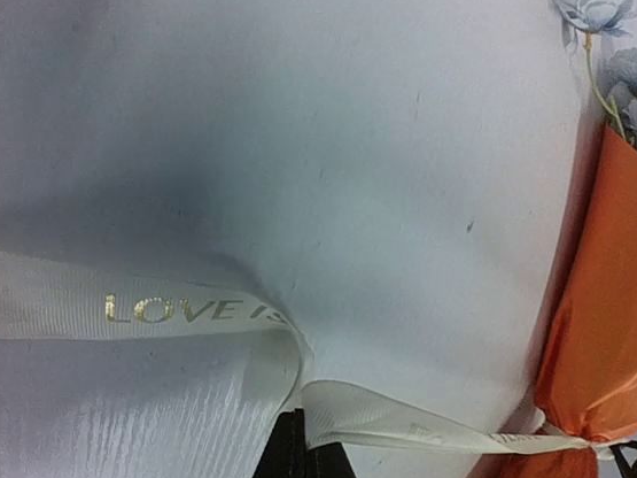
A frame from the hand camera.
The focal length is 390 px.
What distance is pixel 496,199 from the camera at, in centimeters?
17.6
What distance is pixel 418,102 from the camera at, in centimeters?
13.7
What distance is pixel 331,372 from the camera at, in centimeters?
13.9
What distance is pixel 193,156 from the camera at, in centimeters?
9.7
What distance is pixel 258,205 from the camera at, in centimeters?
11.0
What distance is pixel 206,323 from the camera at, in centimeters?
10.8
